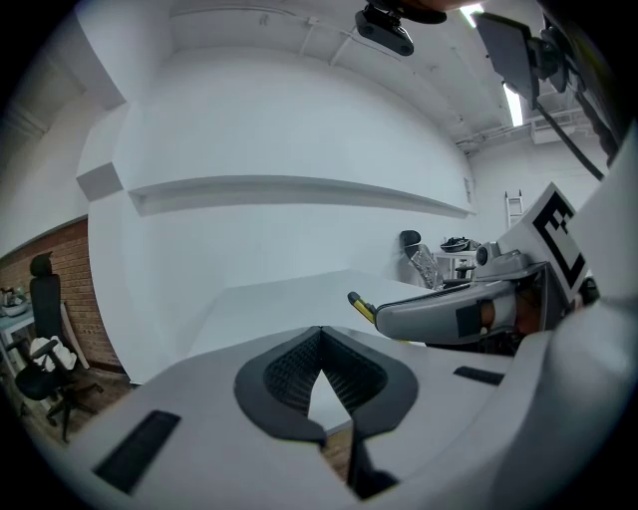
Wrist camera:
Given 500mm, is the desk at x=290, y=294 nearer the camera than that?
no
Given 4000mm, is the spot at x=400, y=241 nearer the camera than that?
yes
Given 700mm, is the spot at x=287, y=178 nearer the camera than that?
no
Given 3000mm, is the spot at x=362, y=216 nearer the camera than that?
yes
